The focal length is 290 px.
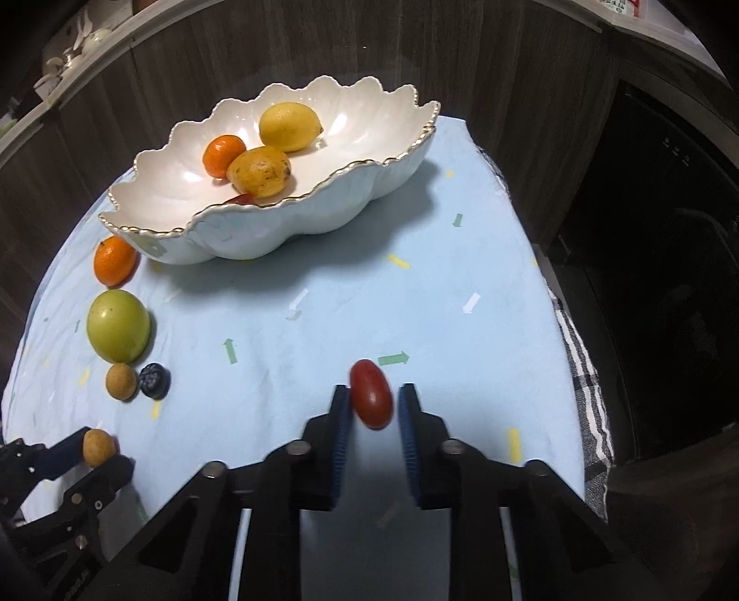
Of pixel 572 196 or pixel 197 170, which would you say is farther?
pixel 572 196

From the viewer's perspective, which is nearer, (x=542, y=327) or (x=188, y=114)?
(x=542, y=327)

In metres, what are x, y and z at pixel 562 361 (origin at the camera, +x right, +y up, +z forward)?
(0.100, -0.023, 0.126)

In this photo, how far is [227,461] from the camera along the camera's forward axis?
0.111 metres

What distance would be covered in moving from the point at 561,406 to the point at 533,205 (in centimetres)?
69.0

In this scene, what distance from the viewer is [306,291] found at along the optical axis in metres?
0.162

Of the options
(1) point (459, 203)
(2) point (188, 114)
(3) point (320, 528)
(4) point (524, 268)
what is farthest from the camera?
(2) point (188, 114)

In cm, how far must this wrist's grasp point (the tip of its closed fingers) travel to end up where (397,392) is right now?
1.0

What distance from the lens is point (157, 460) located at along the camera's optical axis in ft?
0.353

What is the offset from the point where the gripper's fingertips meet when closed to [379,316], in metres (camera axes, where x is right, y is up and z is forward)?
(0.002, 0.037, 0.022)

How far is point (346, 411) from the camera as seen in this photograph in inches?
4.16

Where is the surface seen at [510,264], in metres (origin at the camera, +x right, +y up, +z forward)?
(0.086, 0.034, 0.162)

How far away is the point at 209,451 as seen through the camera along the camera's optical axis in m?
0.113

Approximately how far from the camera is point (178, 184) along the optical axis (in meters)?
0.218

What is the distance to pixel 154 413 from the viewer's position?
12.2 cm

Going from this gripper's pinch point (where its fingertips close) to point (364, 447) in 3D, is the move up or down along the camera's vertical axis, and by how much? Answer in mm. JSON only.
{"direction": "down", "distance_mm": 20}

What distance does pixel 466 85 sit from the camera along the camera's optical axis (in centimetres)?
38.4

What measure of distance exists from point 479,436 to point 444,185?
188 millimetres

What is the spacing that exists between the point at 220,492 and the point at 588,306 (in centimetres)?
72.4

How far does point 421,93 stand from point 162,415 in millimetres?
600

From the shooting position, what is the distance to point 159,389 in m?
0.123

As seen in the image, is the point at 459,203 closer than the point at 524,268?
No

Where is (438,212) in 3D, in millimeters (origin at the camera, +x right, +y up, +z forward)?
(47, 77, 193)

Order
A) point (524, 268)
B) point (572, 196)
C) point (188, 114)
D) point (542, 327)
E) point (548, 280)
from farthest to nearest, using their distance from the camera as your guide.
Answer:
point (548, 280) → point (572, 196) → point (188, 114) → point (524, 268) → point (542, 327)

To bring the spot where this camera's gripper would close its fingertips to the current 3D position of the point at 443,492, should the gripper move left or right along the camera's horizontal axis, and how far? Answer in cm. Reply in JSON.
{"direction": "right", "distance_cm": 1.8}

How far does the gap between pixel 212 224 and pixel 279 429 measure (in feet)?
0.320

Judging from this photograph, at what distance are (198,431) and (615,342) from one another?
68.1 cm
